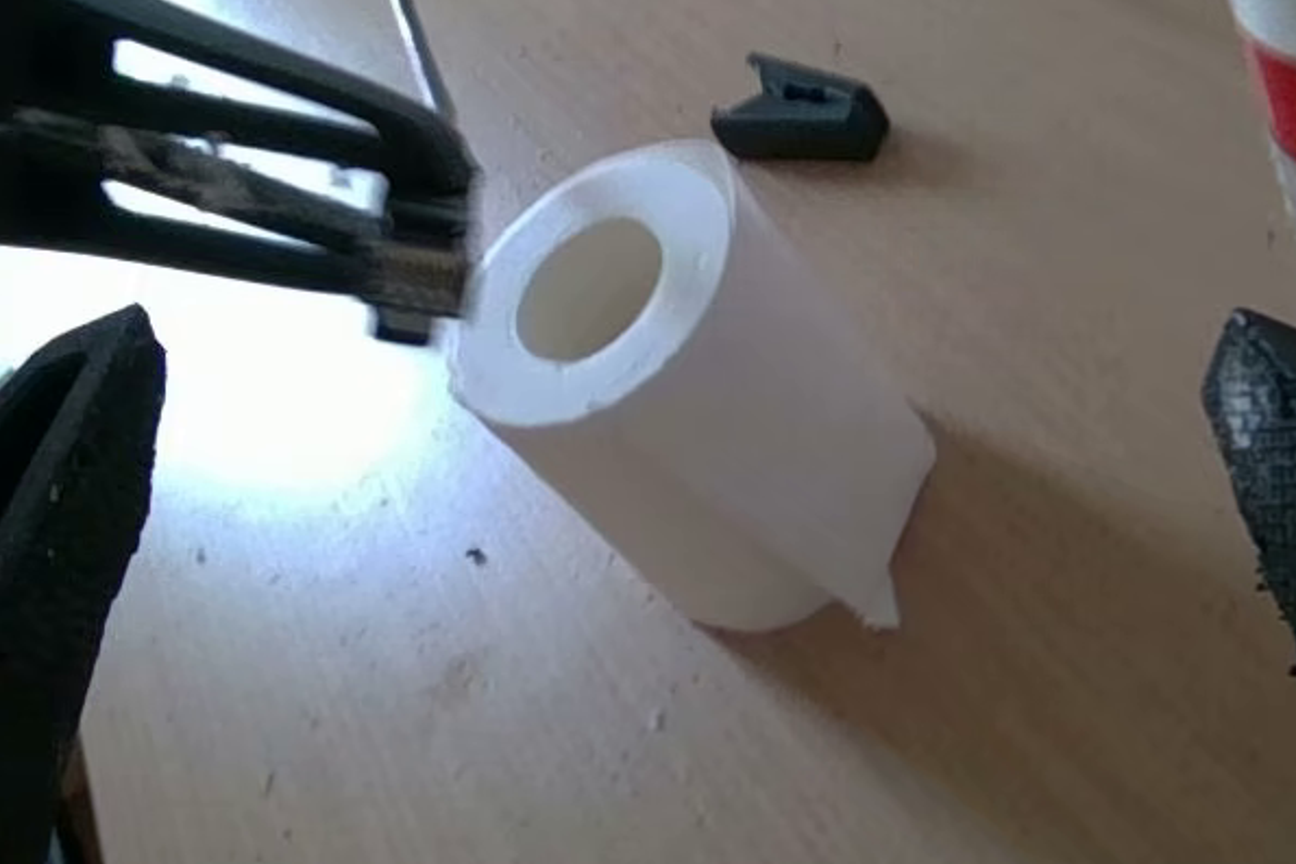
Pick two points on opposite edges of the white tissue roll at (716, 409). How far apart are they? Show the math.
Real size ~ 7.5 cm
Endpoints: (595, 531), (831, 296)
Apparent size = sqrt((831 - 595)**2 + (531 - 296)**2) = 333 px
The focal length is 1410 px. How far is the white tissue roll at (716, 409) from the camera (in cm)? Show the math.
Distance from the camera = focal length * real size / apparent size = 1410 * 7.5 / 333 = 31.8 cm
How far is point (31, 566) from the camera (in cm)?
8.8
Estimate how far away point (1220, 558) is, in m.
0.287
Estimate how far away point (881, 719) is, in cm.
30.9
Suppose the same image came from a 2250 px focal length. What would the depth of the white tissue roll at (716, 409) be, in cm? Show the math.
Distance from the camera = focal length * real size / apparent size = 2250 * 7.5 / 333 = 50.7 cm
